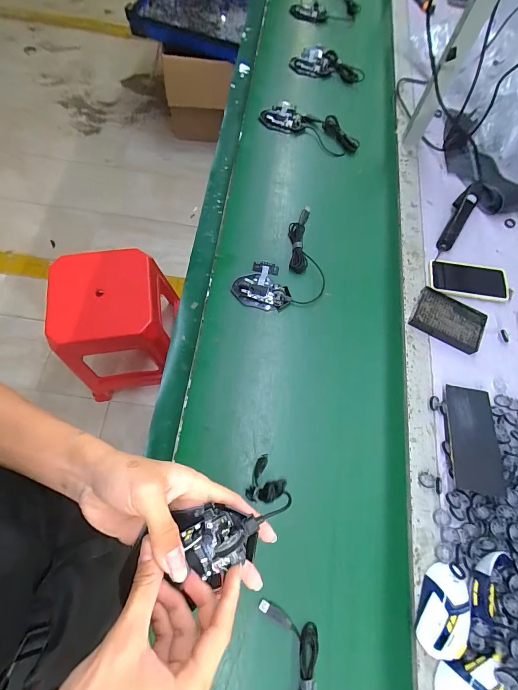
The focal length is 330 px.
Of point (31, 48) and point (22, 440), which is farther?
point (31, 48)

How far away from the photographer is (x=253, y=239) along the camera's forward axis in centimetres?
70.4

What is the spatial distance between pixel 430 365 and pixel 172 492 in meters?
0.55

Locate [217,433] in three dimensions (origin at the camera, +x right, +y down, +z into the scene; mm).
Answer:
(-72, 154, 576)

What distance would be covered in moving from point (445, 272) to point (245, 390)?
0.50m

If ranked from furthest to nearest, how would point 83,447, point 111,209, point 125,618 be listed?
point 111,209
point 83,447
point 125,618

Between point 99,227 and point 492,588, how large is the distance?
1.70 metres

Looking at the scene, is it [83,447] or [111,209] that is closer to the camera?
[83,447]

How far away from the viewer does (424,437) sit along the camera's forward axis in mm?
591

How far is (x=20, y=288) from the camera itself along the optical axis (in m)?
1.37

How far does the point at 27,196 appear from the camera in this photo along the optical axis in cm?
151.7

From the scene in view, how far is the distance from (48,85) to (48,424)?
2154 millimetres

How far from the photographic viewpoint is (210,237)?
69.9 cm

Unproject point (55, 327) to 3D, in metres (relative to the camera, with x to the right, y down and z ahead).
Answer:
(-0.525, -0.044, 0.851)

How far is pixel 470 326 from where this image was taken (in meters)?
0.66

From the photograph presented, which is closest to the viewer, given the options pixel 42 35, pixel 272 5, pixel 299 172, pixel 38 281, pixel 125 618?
pixel 125 618

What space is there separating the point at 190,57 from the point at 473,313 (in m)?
1.42

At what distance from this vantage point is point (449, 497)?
1.801ft

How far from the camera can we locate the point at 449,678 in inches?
18.03

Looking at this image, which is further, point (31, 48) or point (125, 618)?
point (31, 48)

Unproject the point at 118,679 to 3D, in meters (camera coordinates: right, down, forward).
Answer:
(-0.083, 0.198, 0.196)

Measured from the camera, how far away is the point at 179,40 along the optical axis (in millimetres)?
1353

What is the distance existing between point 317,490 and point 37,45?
2496 millimetres
